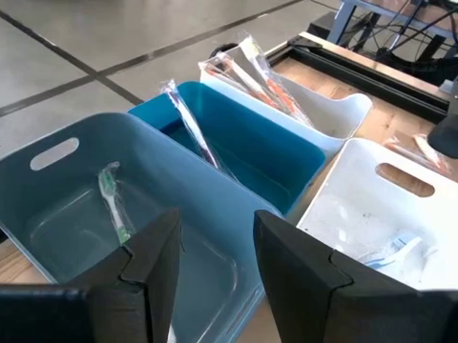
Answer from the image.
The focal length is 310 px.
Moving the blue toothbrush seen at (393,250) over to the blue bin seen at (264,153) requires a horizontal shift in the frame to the left.
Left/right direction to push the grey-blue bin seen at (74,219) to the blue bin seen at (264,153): right.
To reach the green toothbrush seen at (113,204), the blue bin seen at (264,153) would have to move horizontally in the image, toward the left.
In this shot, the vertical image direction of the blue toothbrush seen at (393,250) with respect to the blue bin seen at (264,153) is down.
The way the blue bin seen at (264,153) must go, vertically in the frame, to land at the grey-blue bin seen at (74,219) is down.
